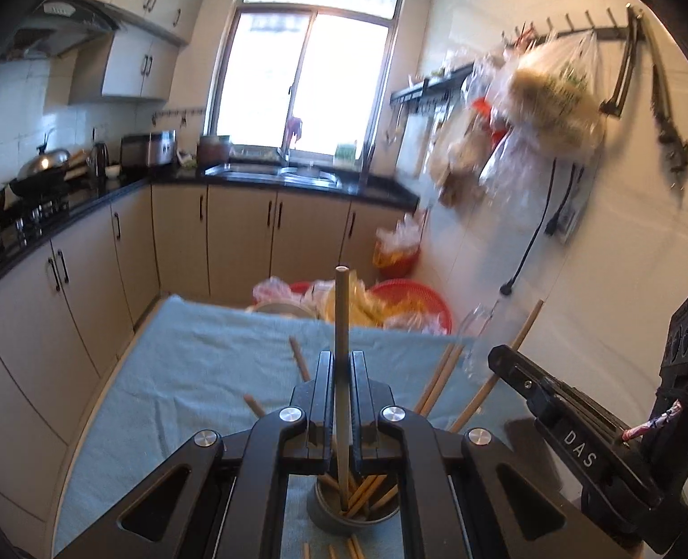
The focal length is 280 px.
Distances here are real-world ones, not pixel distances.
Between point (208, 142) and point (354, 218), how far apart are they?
1.013 m

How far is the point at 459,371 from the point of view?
47.5cm

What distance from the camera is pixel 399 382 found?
1.406ft

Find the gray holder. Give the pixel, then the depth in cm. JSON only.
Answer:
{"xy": [354, 524], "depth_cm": 15.8}

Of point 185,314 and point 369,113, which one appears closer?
point 185,314

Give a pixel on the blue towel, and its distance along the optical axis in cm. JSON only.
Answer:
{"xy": [187, 371], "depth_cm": 34.8}

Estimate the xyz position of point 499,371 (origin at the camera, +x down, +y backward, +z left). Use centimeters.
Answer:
(5.6, -14.4, -9.6)

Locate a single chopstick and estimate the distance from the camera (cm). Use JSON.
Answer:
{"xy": [342, 348], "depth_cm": 11.6}

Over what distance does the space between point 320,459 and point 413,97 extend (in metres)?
1.552

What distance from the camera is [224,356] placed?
39.7 centimetres

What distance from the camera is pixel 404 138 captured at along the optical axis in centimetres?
149.8

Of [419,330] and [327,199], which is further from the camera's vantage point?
[327,199]

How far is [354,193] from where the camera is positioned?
51.85 inches

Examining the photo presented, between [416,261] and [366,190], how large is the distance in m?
0.483

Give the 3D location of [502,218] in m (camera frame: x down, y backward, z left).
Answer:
(-0.184, -0.705, -0.466)

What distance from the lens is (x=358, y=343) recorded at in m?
0.493

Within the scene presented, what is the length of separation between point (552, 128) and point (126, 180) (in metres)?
1.651

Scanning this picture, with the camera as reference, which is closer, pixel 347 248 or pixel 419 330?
pixel 419 330

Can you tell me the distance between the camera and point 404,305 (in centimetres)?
93.1

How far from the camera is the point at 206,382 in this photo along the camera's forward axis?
0.343m
